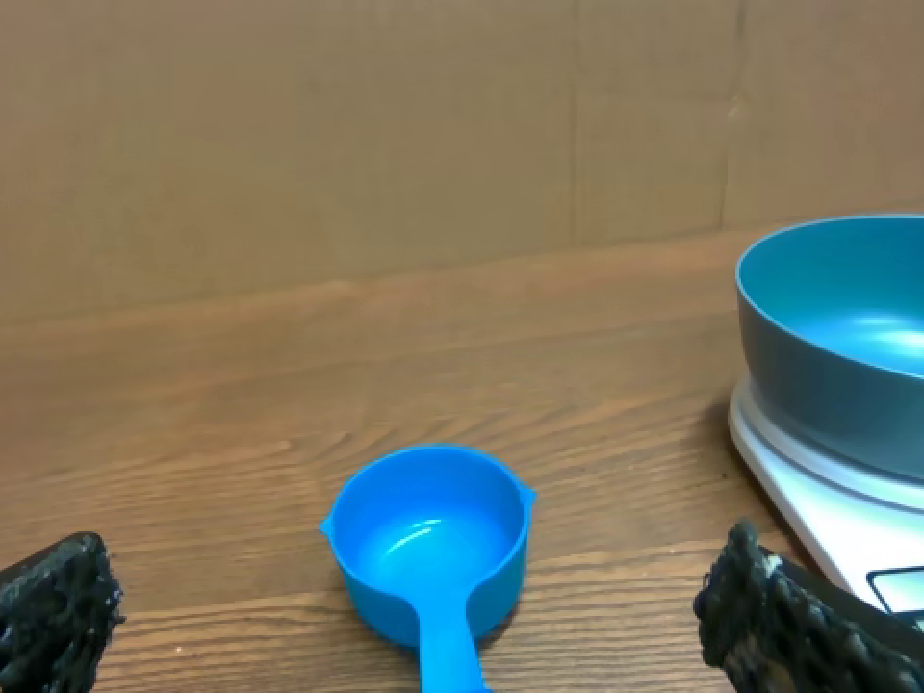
Operator check: the blue bowl seen at (888, 301) left or right of TCP?
=> right
How far does the TCP still need to travel forward to reach the level of the scale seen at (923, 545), in cm? Leave out the unit.
=> 12.3
In order to align with the scale, should the arm translate left or right?
=> right
How far is the blue scoop seen at (426, 526) beyond where the jaws currently end, along the gripper axis, in cm? Leave out the unit.
=> 17.1
